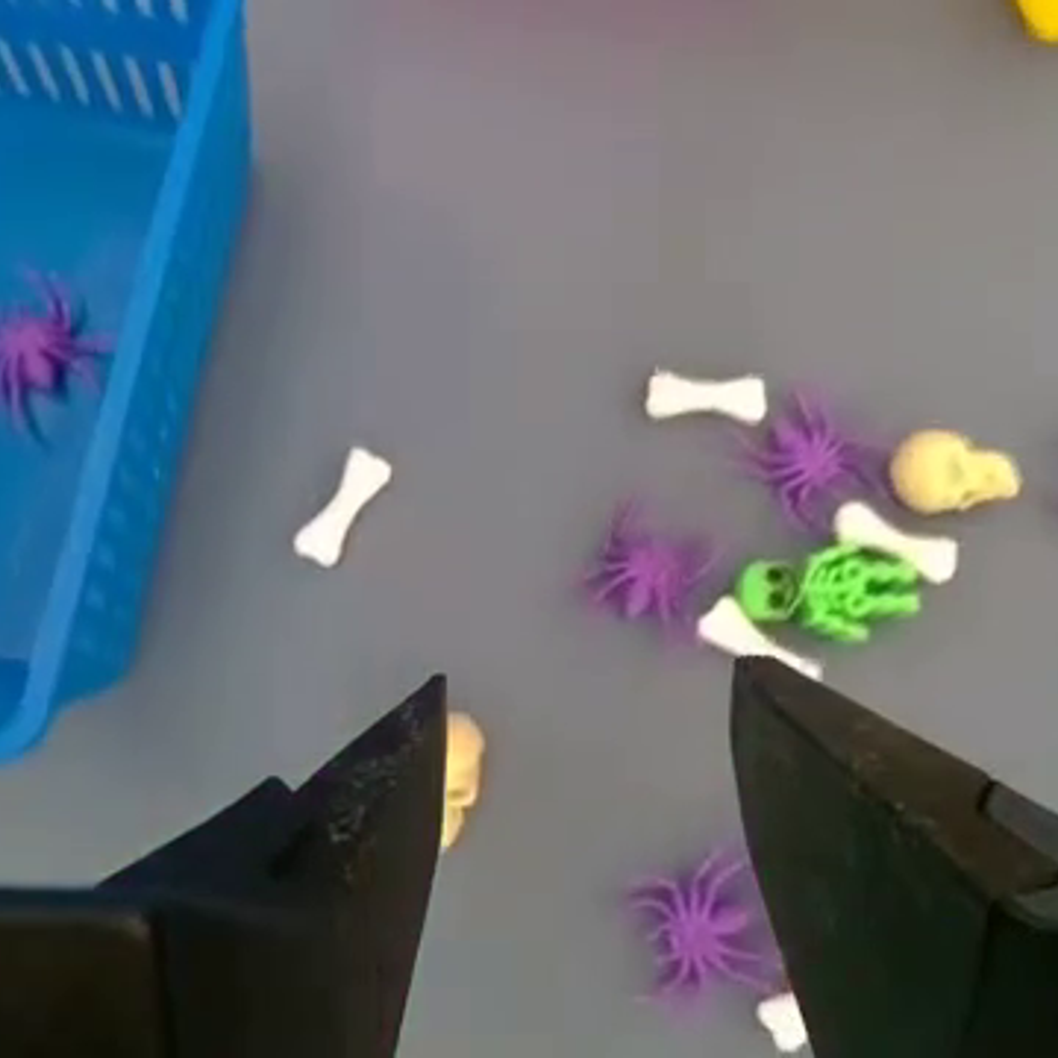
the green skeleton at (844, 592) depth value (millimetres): 184
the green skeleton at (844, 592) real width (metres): 0.018
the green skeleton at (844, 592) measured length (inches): 1.4
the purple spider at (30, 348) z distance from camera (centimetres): 19.7
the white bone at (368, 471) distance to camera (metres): 0.193
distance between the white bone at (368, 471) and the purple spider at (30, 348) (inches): 3.0
